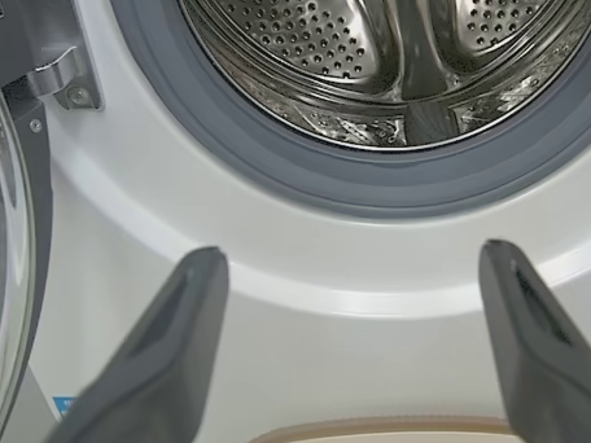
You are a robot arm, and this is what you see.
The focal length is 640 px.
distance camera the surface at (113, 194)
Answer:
Maybe 418 mm.
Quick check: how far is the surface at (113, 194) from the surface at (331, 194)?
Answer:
Approximately 137 mm.
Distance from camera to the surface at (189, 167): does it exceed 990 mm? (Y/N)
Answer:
N
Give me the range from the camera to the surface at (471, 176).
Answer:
It's 406 mm away.
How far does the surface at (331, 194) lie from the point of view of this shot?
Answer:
The camera is 416 mm from the surface at (331, 194).
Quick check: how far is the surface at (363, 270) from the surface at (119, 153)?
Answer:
About 182 mm.
